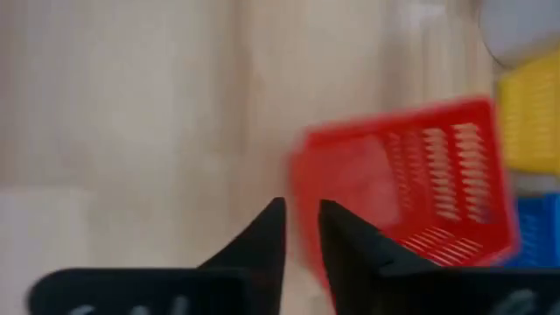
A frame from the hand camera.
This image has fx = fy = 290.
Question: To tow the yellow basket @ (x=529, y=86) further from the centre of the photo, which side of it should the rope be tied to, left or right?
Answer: right

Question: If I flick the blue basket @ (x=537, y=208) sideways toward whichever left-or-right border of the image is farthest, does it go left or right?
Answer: left

